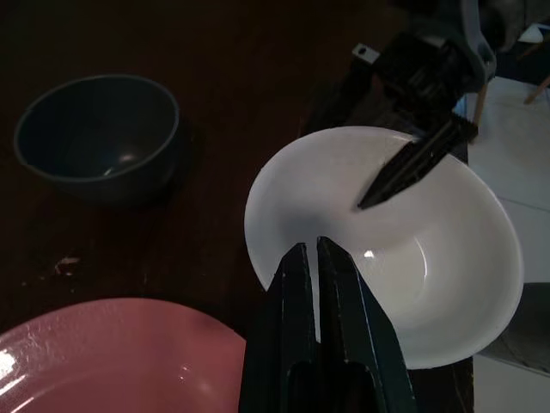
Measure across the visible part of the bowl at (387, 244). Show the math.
True size ≈ 15.9 cm
Edge pixels: (249, 197), (521, 290)
Apparent size = sqrt((521 - 249)^2 + (290 - 197)^2) = 287 px
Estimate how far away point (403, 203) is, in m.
0.248
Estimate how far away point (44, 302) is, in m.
0.230
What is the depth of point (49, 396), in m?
0.189
